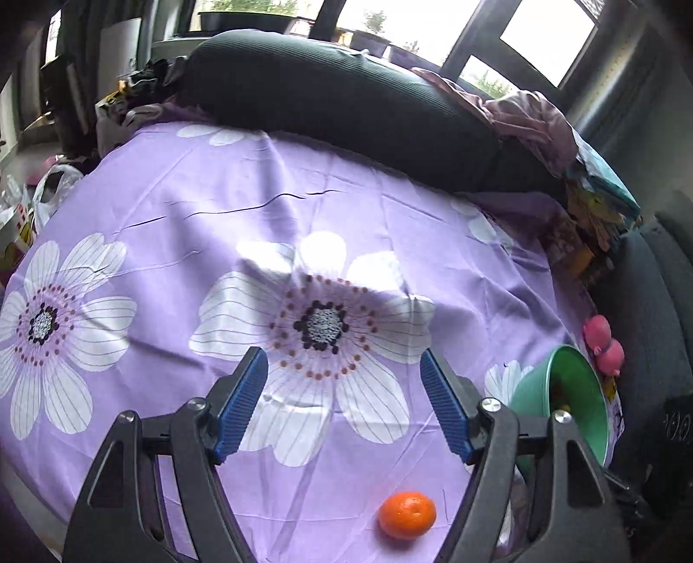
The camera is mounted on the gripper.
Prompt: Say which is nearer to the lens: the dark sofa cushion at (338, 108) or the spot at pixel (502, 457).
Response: The spot at pixel (502, 457).

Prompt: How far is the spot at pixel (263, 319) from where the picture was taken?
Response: 8.9 in.

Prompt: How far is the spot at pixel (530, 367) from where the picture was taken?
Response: 12.3 in.

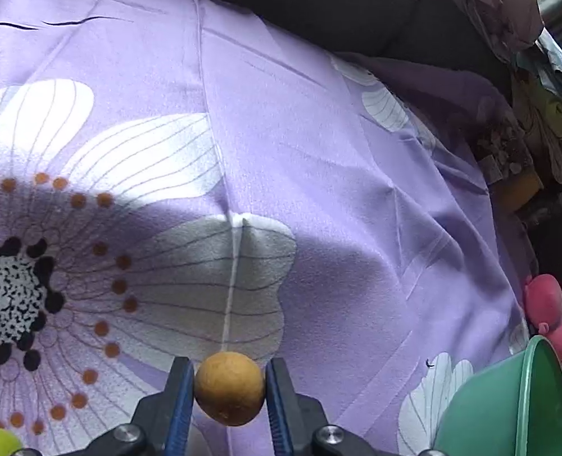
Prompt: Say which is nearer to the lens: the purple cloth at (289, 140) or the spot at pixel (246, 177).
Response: The spot at pixel (246, 177).

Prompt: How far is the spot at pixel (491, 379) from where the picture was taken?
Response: 7.1 in.

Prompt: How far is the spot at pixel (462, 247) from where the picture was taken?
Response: 12.4 in.

